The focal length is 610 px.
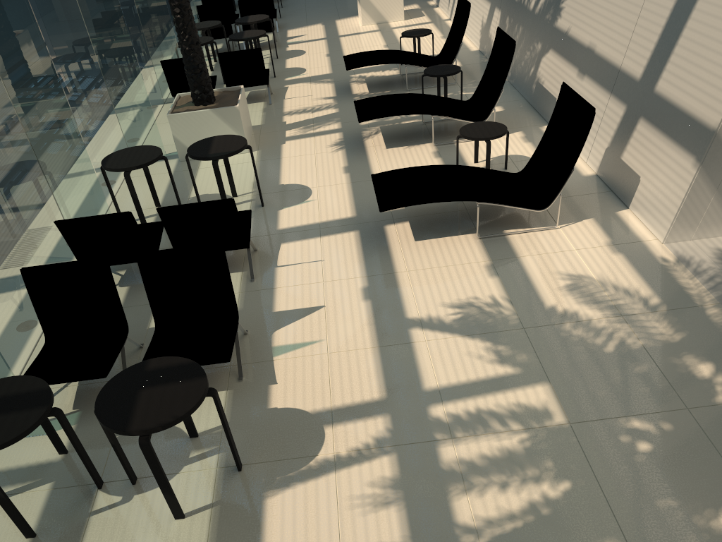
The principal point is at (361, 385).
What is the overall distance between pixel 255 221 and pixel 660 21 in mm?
4620

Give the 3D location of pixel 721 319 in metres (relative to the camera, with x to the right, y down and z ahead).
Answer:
(2.90, -0.53, 4.95)

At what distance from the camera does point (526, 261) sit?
5891mm

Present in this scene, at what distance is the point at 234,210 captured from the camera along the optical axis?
222 inches

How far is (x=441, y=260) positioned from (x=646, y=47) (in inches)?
121

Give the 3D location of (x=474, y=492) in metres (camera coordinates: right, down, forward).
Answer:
(0.72, 0.68, 3.89)

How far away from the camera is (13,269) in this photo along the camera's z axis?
213 inches

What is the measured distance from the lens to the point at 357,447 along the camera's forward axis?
4.28 meters

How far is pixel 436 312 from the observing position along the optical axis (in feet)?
17.7

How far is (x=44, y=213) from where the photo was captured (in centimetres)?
610

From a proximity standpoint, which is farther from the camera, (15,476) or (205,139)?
(205,139)

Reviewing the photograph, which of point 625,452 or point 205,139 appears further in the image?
point 205,139

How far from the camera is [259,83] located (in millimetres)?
10330

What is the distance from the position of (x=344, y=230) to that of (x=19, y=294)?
3251 mm

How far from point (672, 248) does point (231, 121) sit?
595 centimetres

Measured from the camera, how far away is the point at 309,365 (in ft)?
16.5

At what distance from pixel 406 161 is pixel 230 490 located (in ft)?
18.1

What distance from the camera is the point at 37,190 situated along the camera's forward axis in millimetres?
6018

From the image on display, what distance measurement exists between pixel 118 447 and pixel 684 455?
3664 mm

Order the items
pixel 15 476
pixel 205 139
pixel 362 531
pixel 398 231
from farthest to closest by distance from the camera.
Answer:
pixel 205 139
pixel 398 231
pixel 15 476
pixel 362 531

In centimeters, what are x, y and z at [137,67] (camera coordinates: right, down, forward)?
(-297, -423, 818)

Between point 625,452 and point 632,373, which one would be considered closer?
point 625,452

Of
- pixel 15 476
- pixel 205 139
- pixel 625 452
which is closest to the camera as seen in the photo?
pixel 625 452
